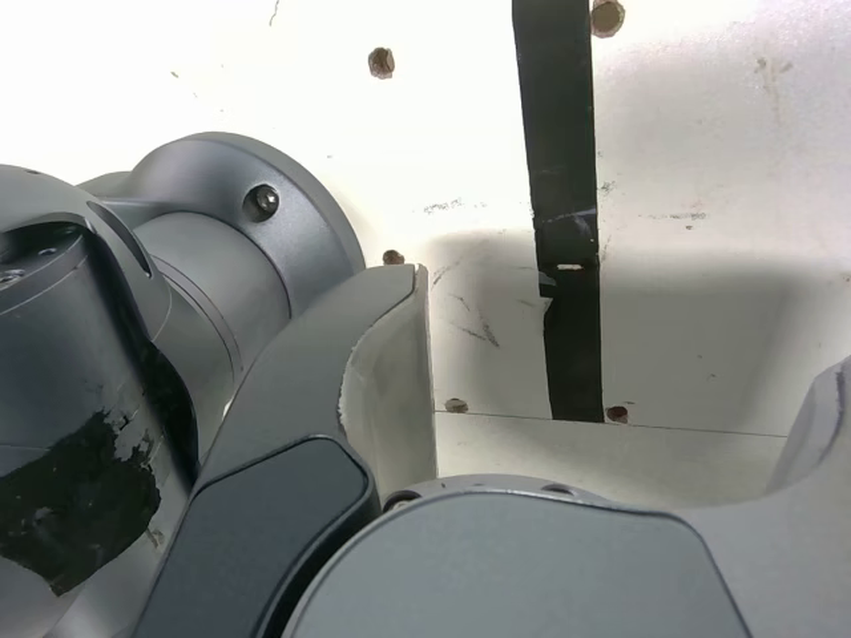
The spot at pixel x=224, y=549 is 13.6 centimetres above the table.
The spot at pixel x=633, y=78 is 0.0 centimetres above the table.
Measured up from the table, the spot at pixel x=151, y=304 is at 7.7 centimetres.
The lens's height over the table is 16.4 centimetres.
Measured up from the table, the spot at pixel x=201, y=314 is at 6.0 centimetres.
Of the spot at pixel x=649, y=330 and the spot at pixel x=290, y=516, the spot at pixel x=290, y=516 is higher.
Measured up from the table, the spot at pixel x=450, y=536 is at 13.0 centimetres.
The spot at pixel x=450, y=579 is 13.5 centimetres above the table.
